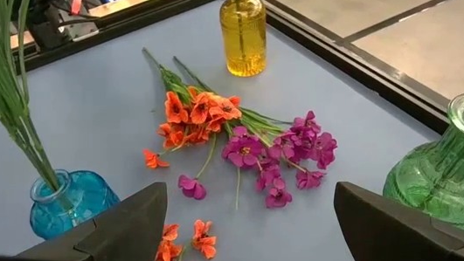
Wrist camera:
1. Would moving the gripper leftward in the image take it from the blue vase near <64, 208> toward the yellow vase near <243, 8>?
no
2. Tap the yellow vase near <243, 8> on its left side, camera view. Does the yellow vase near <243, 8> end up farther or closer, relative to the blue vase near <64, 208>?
farther
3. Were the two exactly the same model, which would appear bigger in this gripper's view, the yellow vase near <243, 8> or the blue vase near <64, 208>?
the blue vase
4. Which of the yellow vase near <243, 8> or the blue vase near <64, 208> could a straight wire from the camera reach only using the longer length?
the yellow vase
